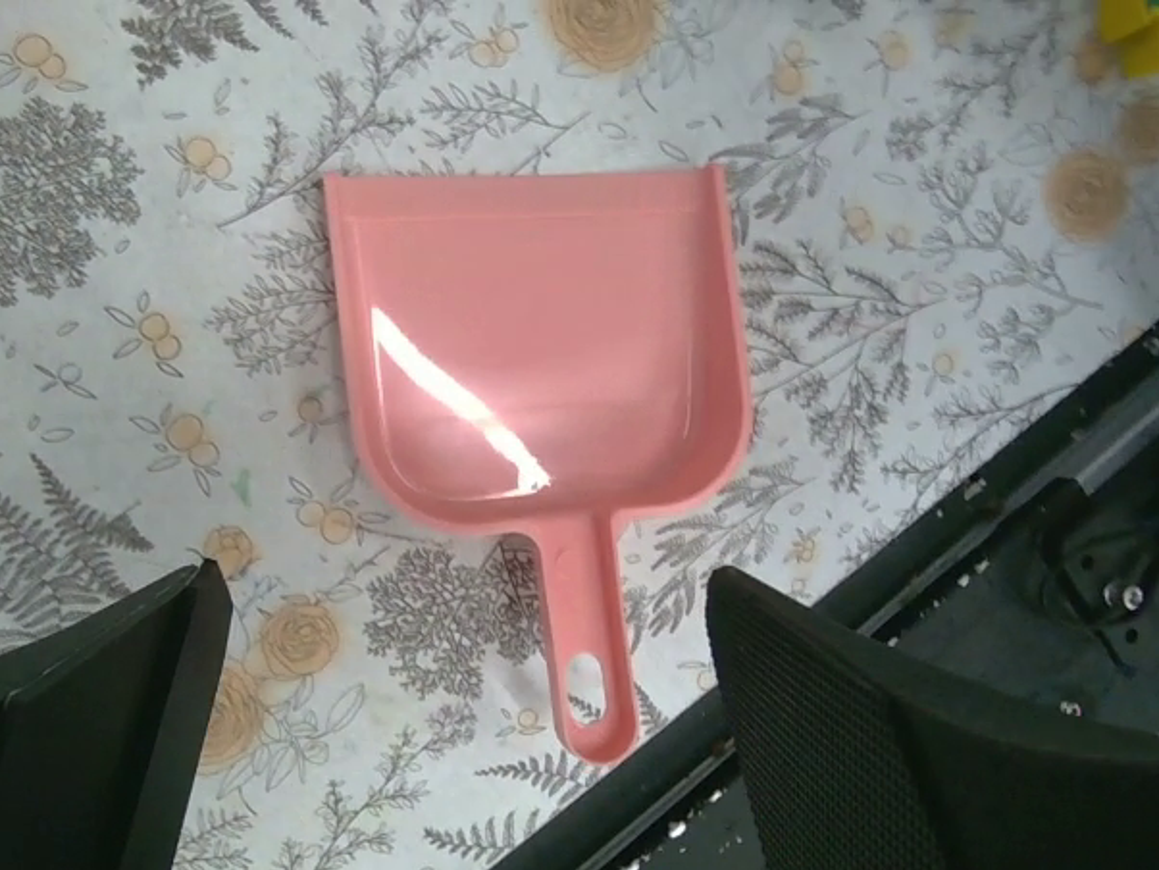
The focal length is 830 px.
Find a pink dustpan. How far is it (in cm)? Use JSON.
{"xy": [540, 307], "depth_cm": 30.3}
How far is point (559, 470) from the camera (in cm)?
30.8
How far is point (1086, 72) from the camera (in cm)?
33.9
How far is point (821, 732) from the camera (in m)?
0.098
